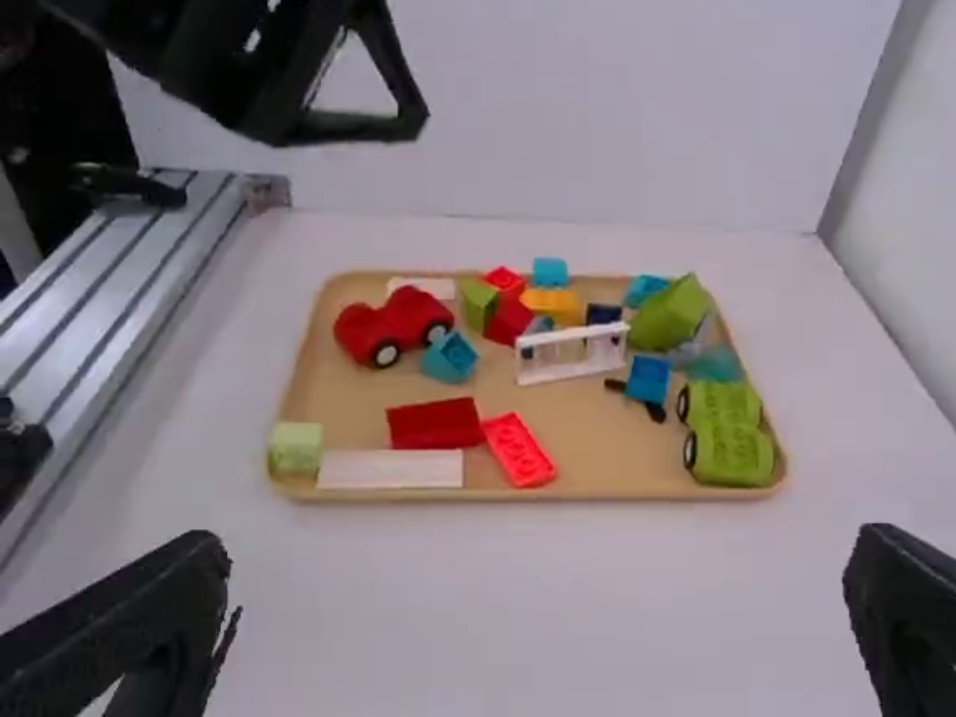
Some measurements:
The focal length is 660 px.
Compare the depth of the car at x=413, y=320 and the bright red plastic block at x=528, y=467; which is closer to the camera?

The bright red plastic block.

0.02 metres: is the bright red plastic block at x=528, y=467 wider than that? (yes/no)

Yes.

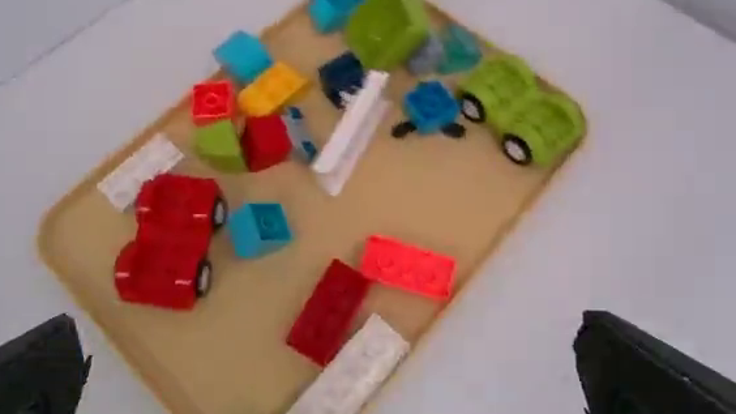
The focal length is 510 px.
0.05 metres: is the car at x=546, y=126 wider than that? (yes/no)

Yes.

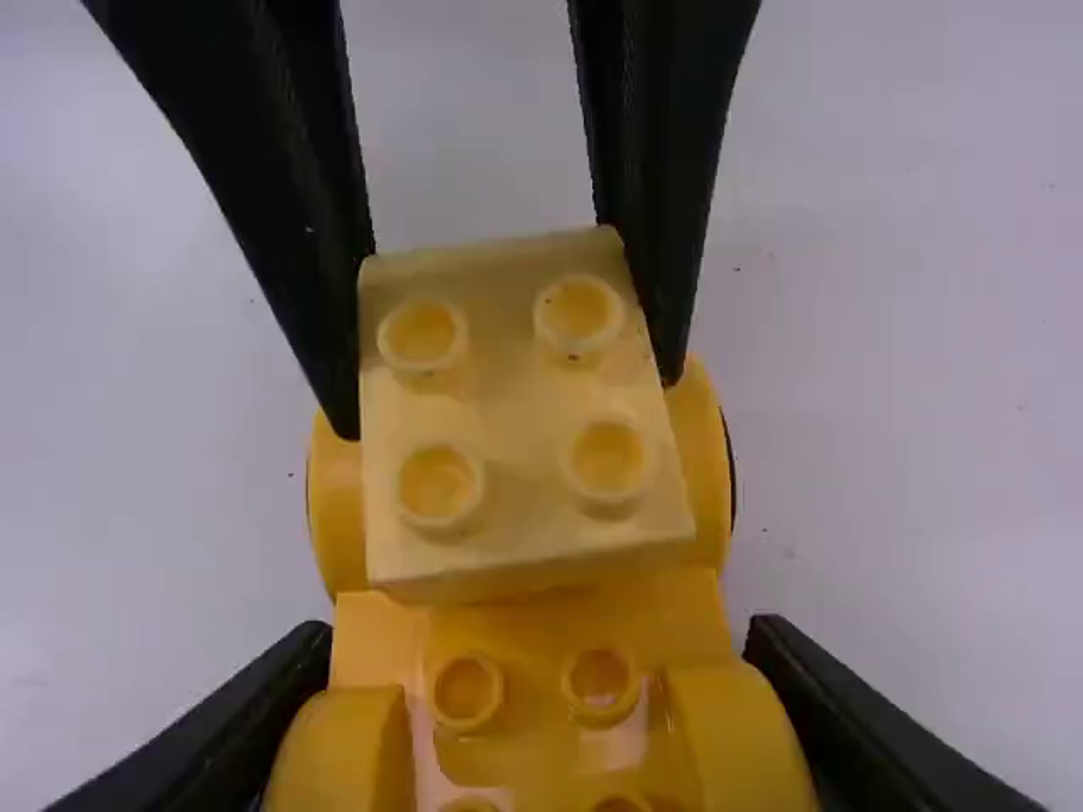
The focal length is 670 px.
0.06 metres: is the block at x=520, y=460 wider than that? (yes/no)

No.

